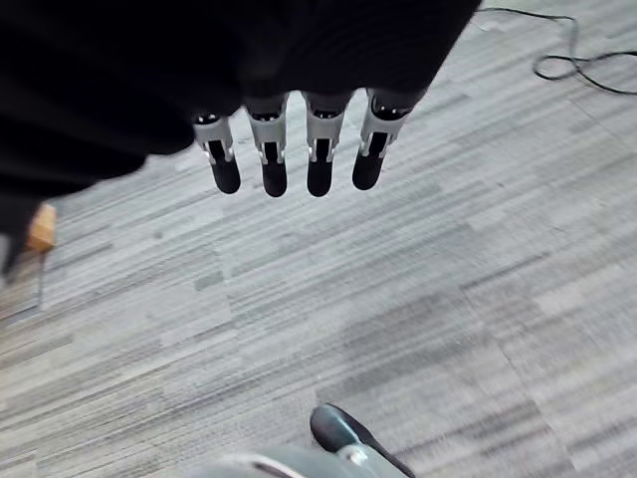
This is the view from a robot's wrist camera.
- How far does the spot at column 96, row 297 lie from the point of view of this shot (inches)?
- Approximately 29.3 inches.
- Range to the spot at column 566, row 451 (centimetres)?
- The spot at column 566, row 451 sits about 45.7 centimetres away.
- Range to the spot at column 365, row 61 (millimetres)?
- Depth: 72 millimetres.
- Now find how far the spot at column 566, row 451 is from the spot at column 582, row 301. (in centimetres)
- About 24.4 centimetres.
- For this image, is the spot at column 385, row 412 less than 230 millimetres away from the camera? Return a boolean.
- false
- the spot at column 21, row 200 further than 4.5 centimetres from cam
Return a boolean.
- true
